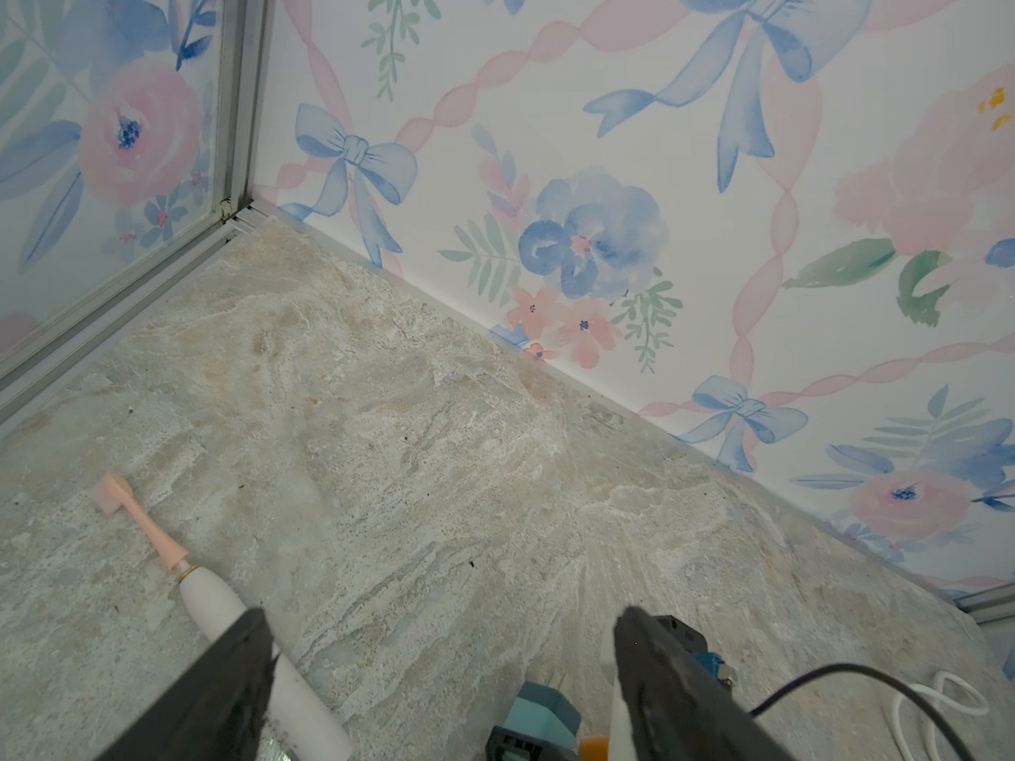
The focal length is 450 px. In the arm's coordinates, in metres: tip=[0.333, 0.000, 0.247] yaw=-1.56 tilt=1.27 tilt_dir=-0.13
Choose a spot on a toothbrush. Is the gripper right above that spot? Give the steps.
Toothbrush: pixel (311, 734)
Going straight down, the gripper lands at: (273, 754)
Offset right in the image: about 0.017 m
Offset up in the image: about 0.009 m
Image right, in the arm's axes = (cos(yaw), sin(yaw)) = (cos(-1.56), sin(-1.56)) = (0.011, -1.000)
Image up, in the arm's axes = (-sin(yaw), cos(yaw)) = (1.000, 0.011)
Move = offset right * image right + offset up * image up = 0.017 * (0.011, -1.000) + 0.009 * (1.000, 0.011) = (0.009, -0.017) m
Goal = tip + move = (0.333, 0.000) + (0.009, -0.017) = (0.342, -0.017) m
Length of the move = sqrt(0.009^2 + (-0.017)^2) = 0.019 m
Lined up (within 0.02 m)? 0.019 < 0.02, so yes
